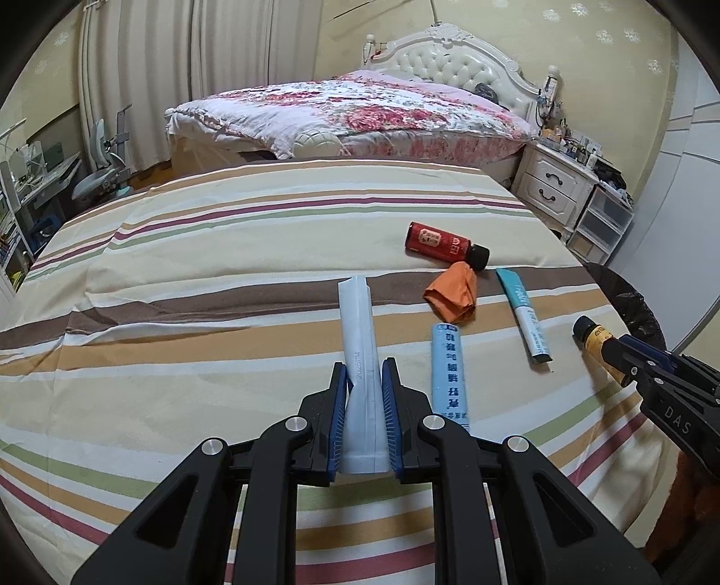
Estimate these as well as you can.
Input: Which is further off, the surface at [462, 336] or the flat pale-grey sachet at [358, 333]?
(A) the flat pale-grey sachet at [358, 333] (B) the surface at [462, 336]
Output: (B)
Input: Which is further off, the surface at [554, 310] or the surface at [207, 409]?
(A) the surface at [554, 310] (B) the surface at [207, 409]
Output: (A)
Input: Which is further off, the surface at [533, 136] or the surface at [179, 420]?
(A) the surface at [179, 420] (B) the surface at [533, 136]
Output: (B)
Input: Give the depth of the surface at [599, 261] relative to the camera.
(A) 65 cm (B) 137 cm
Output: (B)
